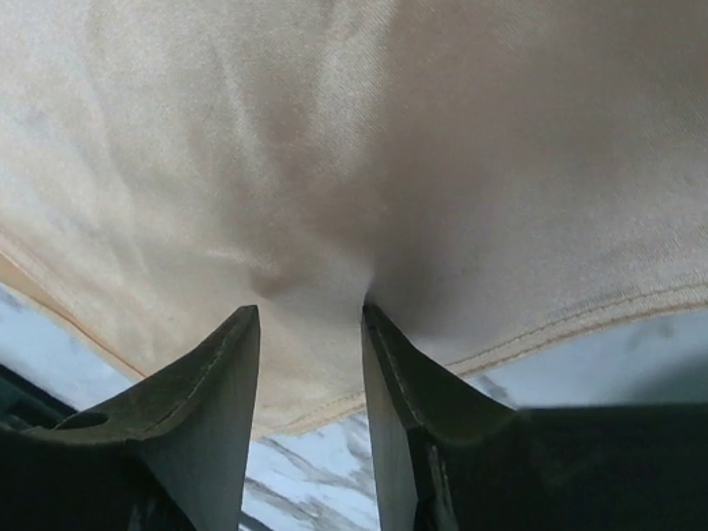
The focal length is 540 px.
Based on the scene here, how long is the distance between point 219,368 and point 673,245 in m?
0.091

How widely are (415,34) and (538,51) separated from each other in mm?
21

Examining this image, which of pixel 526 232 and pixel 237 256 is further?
pixel 237 256

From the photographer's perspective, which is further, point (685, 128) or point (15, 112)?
point (15, 112)

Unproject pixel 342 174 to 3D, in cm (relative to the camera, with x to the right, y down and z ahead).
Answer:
(-0.3, -2.0, 11.9)

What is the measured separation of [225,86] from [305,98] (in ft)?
0.062

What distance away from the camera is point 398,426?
0.255 feet

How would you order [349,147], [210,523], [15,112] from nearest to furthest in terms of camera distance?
[210,523] < [349,147] < [15,112]

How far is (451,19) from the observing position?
0.295ft

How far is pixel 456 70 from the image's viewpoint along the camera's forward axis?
0.096 m

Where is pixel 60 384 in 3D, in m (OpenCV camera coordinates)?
(-0.145, 0.059, 0.258)

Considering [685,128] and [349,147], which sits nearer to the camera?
[685,128]

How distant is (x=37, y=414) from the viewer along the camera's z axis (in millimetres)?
295

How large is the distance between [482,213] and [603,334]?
4.4cm

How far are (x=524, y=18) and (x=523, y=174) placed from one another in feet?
0.100

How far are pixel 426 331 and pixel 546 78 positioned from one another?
0.249 ft

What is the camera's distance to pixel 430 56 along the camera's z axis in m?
0.095

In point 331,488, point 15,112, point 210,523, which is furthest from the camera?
point 331,488

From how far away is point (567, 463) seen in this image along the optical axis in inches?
1.29

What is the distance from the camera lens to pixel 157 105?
12.2 centimetres

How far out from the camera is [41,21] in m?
0.113

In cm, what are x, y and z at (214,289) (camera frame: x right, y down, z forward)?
(-4.3, 0.7, 16.5)

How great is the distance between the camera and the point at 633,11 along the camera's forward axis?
0.082m
